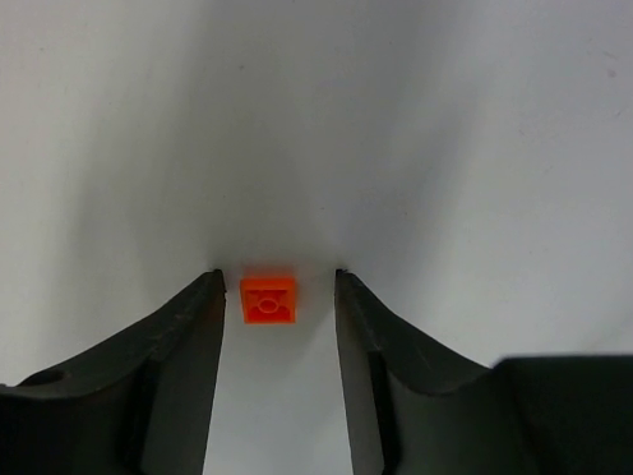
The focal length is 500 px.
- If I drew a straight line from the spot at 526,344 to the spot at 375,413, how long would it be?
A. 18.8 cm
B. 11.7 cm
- B. 11.7 cm
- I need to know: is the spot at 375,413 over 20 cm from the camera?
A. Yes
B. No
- B. No
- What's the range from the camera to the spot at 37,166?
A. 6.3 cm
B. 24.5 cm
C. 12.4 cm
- C. 12.4 cm
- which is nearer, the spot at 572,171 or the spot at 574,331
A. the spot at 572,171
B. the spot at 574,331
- A. the spot at 572,171
